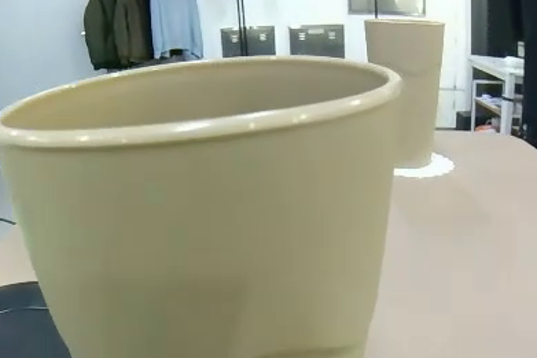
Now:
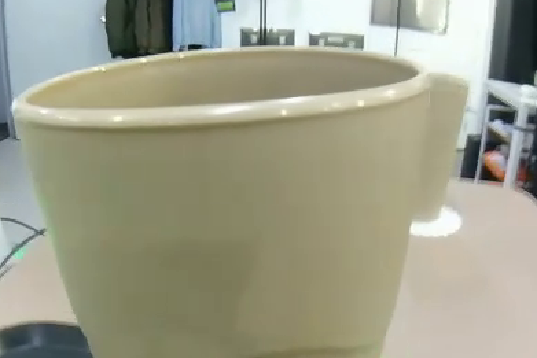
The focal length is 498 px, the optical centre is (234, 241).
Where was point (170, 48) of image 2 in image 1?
[152, 56]
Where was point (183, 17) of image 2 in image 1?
[162, 24]
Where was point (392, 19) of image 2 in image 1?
[370, 7]
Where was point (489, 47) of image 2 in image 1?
[469, 24]
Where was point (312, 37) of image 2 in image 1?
[292, 31]
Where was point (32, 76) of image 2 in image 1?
[17, 96]
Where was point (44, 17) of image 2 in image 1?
[24, 36]
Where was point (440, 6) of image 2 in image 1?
out of view
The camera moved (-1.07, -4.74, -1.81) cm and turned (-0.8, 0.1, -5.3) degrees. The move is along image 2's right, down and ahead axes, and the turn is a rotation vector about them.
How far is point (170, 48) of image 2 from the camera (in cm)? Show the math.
In image 1: (152, 56)
Lens distortion: too large to triangulate
Depth: about 361.6 cm
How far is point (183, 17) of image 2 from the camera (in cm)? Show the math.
In image 1: (162, 24)
Lens distortion: too large to triangulate
Depth: about 347.6 cm
